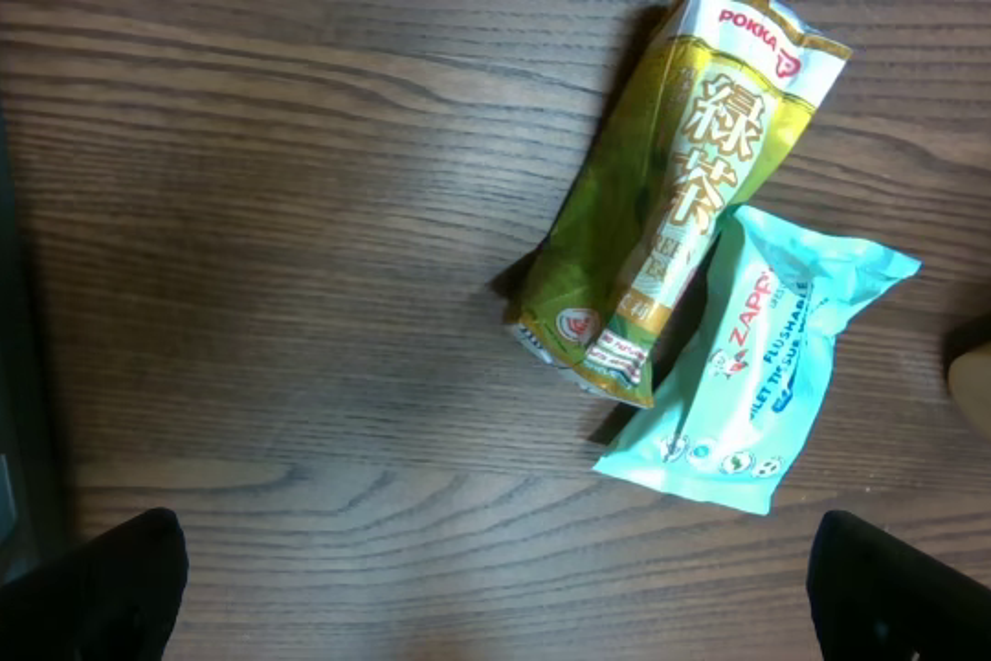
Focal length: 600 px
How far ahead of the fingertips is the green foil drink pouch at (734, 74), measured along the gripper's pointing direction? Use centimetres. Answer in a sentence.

The gripper's remaining advance to be level with the green foil drink pouch at (734, 74) is 11.7 centimetres.

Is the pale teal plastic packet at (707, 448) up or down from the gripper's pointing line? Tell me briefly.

Go down.

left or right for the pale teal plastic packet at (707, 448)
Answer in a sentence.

Aligning the TCP with the pale teal plastic packet at (707, 448) requires a shift to the right.

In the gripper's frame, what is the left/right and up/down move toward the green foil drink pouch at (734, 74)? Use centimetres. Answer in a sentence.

It's 7.3 centimetres to the right and 6.4 centimetres up in the gripper's frame.

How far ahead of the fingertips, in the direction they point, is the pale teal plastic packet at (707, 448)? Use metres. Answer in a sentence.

The axial distance from the jaws to the pale teal plastic packet at (707, 448) is 0.118 metres.

